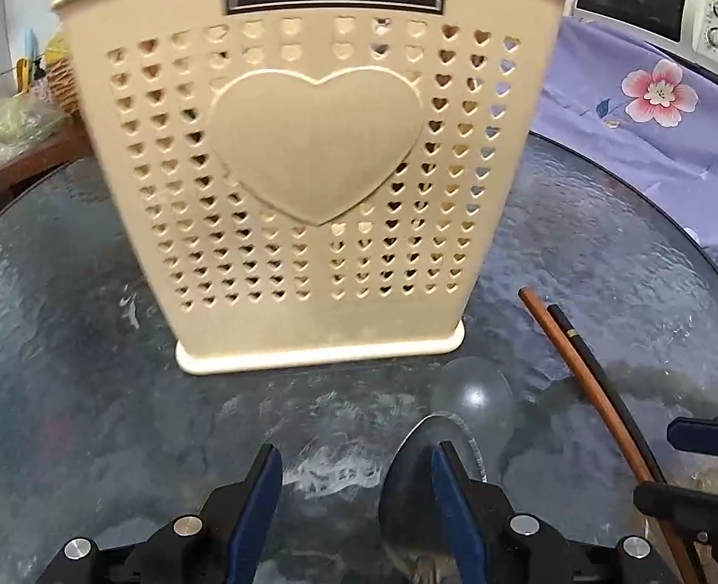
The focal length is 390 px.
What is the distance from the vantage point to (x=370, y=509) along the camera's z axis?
0.12 metres

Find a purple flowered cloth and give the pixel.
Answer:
(710, 162)

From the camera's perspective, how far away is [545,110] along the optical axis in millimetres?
594

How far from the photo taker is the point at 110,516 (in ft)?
0.36

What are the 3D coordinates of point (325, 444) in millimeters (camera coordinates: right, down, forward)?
(-13, 57, 141)

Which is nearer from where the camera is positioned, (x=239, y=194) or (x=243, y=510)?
(x=243, y=510)

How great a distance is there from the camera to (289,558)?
10.7 centimetres

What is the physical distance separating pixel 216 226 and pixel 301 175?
3.1 cm

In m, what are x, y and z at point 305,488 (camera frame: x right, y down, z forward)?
(-0.019, 0.070, 0.127)

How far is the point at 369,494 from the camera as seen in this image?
0.414ft

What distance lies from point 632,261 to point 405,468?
0.26m

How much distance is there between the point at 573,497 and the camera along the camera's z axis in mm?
124

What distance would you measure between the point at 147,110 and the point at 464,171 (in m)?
0.09

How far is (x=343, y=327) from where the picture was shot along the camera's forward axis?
0.516 feet

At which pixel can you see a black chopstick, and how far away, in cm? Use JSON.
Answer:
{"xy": [608, 386], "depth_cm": 15.5}

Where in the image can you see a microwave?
[634, 3]

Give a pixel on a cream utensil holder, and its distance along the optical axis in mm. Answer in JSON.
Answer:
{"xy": [314, 174], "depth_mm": 108}

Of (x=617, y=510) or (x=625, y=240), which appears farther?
(x=625, y=240)

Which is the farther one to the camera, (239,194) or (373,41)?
(239,194)

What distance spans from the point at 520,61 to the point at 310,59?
0.183 ft

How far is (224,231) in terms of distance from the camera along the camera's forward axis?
0.384ft

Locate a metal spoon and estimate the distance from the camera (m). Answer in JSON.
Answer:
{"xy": [411, 495], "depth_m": 0.121}

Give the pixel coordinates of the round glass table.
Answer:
(8, 367)
